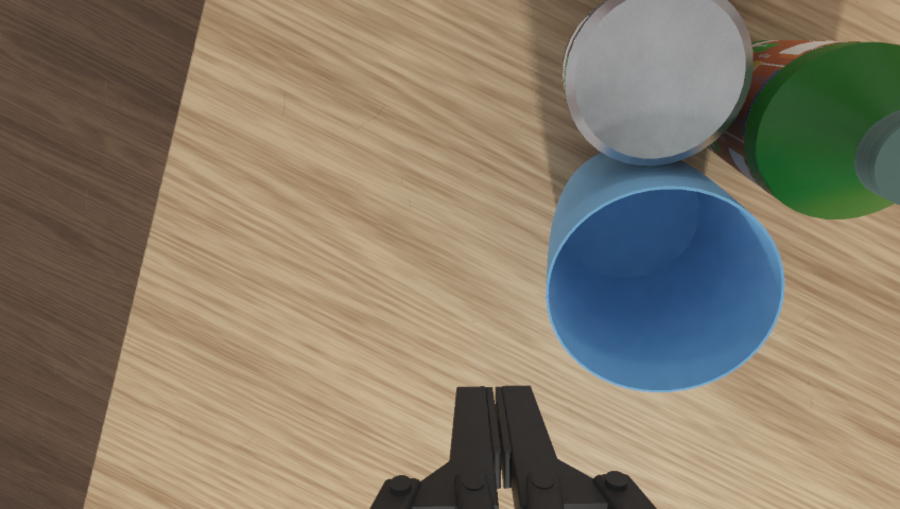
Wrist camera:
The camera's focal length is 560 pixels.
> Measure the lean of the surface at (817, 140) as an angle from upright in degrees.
33°
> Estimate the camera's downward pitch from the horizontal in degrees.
67°
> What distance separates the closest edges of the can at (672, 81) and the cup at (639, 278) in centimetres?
0.4 centimetres
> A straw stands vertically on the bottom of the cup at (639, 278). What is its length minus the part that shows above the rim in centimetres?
12.0 centimetres
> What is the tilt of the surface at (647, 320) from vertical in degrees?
2°
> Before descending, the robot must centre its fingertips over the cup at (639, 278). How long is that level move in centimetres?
6.4 centimetres
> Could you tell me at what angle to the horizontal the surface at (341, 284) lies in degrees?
0°
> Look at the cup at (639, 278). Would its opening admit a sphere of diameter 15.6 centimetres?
no
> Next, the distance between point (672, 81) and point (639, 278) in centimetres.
16.5 centimetres
